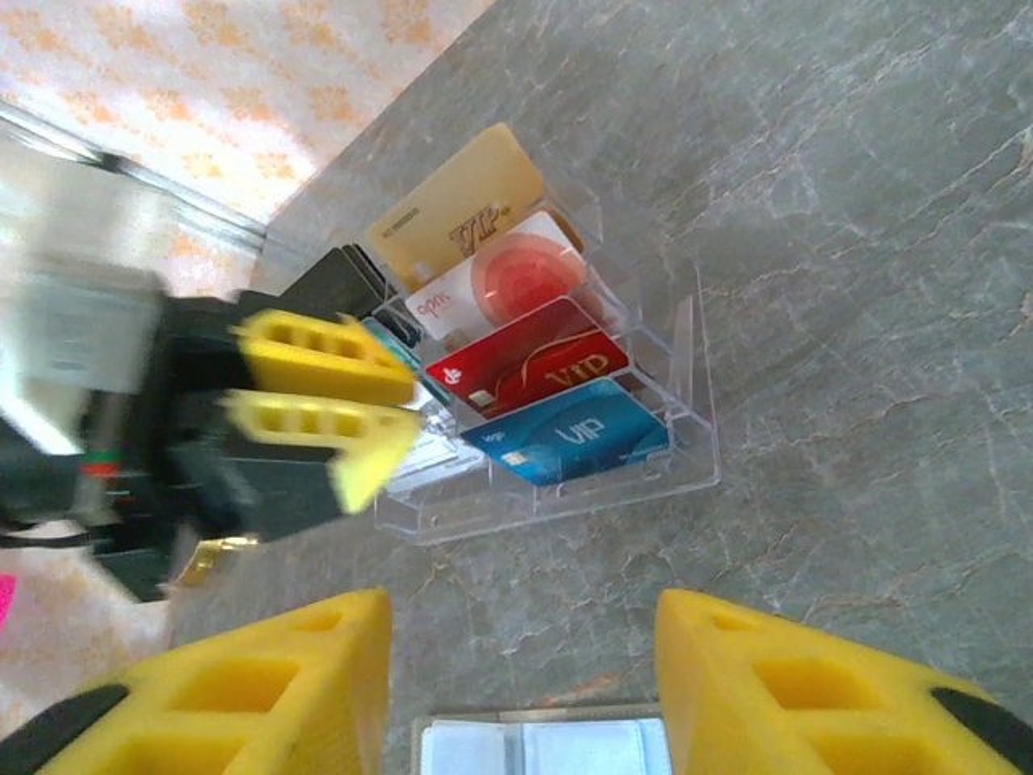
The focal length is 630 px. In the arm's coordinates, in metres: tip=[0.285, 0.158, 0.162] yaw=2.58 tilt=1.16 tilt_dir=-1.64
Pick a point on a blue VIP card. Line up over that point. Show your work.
Blue VIP card: at (589, 428)
Where the gripper would land: (897, 663)
Offset right in the image ≈ -0.081 m
Offset up in the image ≈ 0.090 m
Image right, in the arm's axes = (cos(yaw), sin(yaw)) = (cos(2.58), sin(2.58)) = (-0.846, 0.533)
Image up, in the arm's axes = (-sin(yaw), cos(yaw)) = (-0.533, -0.846)
Move = offset right × image right + offset up × image up = -0.081 × (-0.846, 0.533) + 0.090 × (-0.533, -0.846) = (0.021, -0.119) m
Target = tip + move = (0.285, 0.158) + (0.021, -0.119) = (0.306, 0.039) m
Distance to move = √(0.021² + (-0.119)²) = 0.121 m
Lined up to begin with (within 0.02 m)? 0.121 ≥ 0.02, so no
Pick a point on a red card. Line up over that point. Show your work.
Red card: at (551, 351)
Where the gripper would land: (897, 663)
Offset right in the image ≈ -0.077 m
Offset up in the image ≈ 0.113 m
Image right, in the arm's axes = (cos(yaw), sin(yaw)) = (cos(2.58), sin(2.58)) = (-0.846, 0.533)
Image up, in the arm's axes = (-sin(yaw), cos(yaw)) = (-0.533, -0.846)
Move = offset right × image right + offset up × image up = -0.077 × (-0.846, 0.533) + 0.113 × (-0.533, -0.846) = (0.005, -0.137) m
Target = tip + move = (0.285, 0.158) + (0.005, -0.137) = (0.290, 0.021) m
Distance to move = √(0.005² + (-0.137)²) = 0.137 m
Lined up to begin with (within 0.02 m)? 0.137 ≥ 0.02, so no
